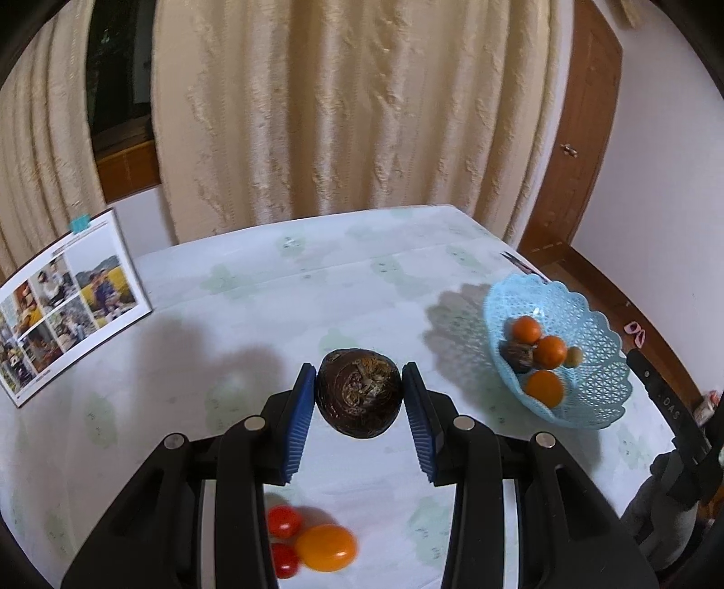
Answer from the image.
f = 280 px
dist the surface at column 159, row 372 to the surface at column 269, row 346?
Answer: ~12.5 centimeters
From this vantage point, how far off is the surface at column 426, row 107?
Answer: ~62.1 centimeters
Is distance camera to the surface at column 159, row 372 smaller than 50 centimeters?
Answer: Yep
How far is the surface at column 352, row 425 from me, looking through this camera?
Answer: ~10.4 centimeters
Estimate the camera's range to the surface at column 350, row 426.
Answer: ~10.4 centimeters
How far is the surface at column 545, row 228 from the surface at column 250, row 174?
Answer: ~177.8 centimeters
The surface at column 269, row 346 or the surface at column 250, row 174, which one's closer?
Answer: The surface at column 269, row 346
